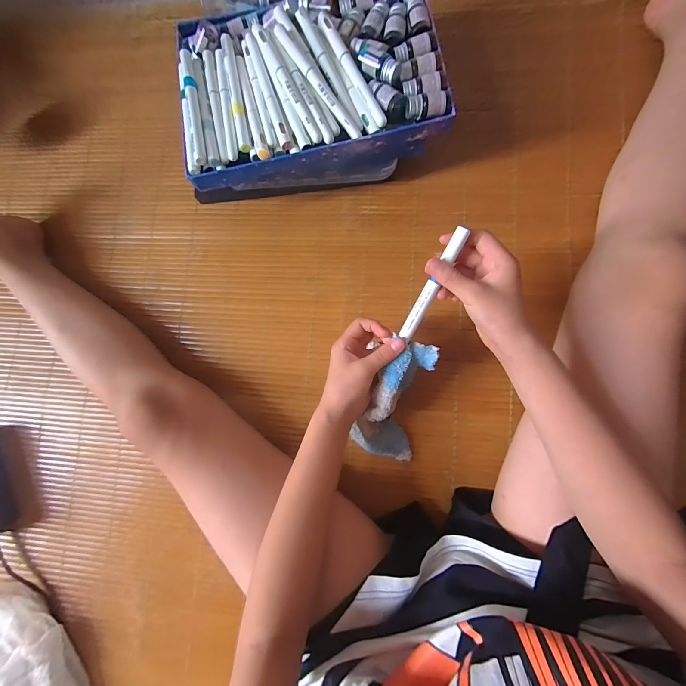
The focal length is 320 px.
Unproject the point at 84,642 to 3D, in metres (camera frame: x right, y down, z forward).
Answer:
(-0.315, 0.366, 0.394)

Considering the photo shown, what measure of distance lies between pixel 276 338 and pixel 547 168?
0.40 m

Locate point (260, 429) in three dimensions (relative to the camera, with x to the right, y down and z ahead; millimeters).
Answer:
(-97, 101, 376)

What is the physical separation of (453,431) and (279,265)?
295 mm

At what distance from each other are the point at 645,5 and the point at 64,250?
0.81 metres

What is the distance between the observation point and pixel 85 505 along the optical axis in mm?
425

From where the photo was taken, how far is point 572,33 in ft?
1.32

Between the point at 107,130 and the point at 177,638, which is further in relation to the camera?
the point at 107,130

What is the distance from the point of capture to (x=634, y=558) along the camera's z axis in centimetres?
22.1

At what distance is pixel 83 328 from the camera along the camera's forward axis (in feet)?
1.24

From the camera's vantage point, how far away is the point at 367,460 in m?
0.38

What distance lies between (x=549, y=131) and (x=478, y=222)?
151 mm

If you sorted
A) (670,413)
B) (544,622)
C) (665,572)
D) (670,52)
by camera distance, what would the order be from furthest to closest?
(670,52) > (670,413) > (544,622) > (665,572)

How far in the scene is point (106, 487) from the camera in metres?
0.42

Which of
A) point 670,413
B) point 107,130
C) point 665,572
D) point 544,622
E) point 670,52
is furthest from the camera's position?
point 107,130

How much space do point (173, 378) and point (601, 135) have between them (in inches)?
22.97

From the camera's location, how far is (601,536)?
24.2cm

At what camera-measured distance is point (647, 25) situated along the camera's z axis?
0.38m

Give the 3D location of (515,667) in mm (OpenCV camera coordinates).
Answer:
(93, 175, 174)

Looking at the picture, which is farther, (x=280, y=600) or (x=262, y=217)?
(x=262, y=217)

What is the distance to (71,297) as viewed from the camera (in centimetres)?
40.7

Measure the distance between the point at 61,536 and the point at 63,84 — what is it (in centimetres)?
64.6

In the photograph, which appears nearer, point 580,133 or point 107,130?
point 580,133
